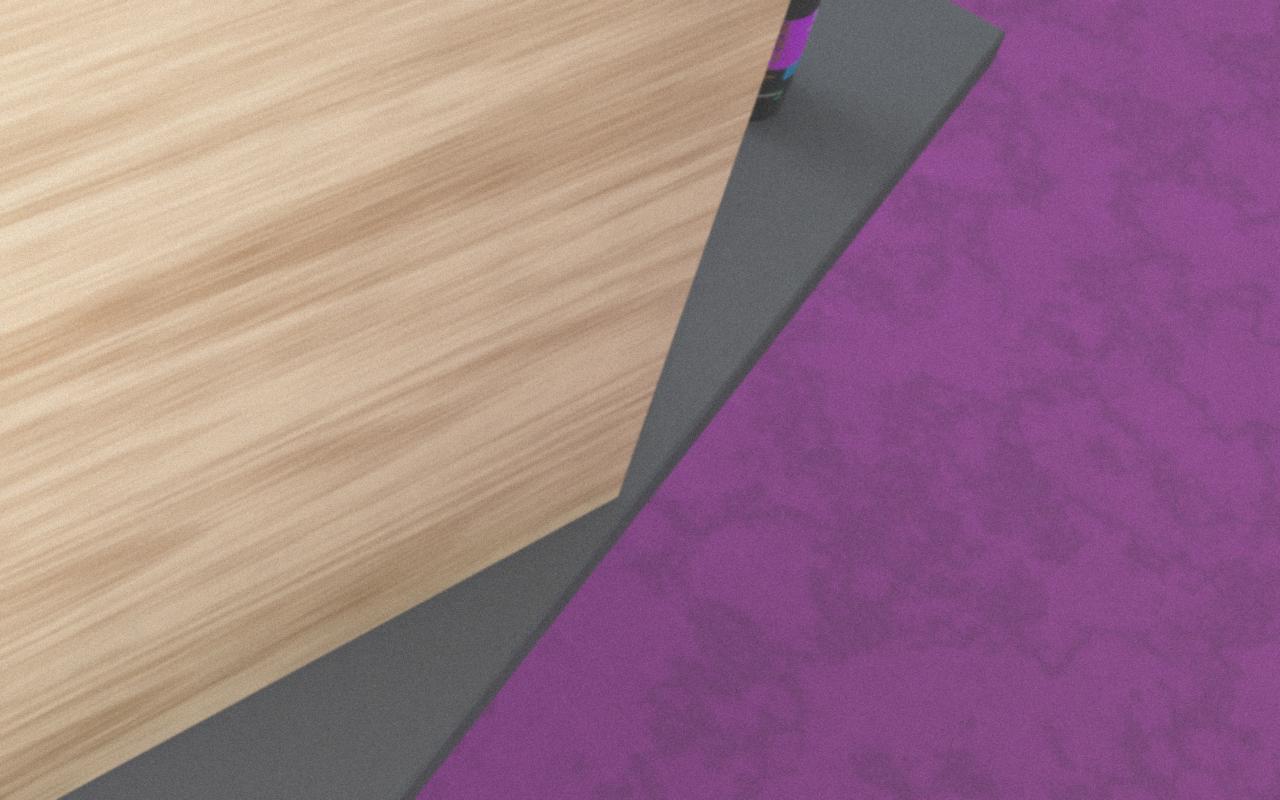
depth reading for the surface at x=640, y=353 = 85.4 cm
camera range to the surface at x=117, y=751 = 81.5 cm
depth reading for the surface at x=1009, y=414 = 188.3 cm
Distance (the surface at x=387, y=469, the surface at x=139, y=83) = 27.8 cm
